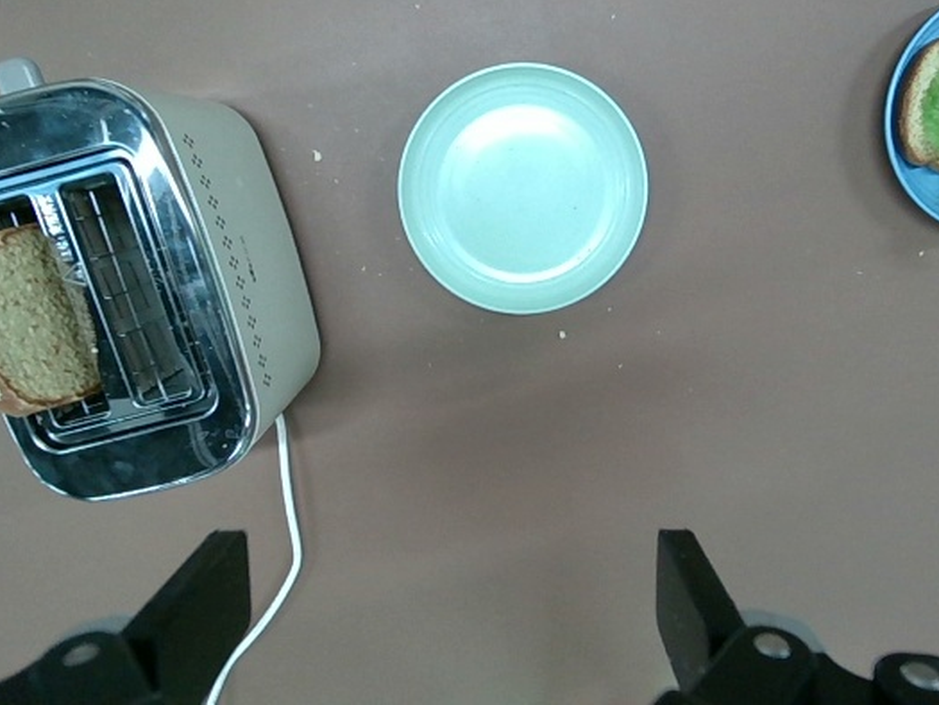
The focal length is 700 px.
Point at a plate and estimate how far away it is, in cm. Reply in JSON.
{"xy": [523, 176], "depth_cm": 56.4}
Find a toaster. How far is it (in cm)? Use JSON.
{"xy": [149, 186], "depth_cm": 39.4}
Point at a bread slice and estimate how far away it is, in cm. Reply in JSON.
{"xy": [18, 324], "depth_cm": 38.5}
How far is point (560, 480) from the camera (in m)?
0.618
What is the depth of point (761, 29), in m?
0.552
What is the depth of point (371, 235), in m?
0.579
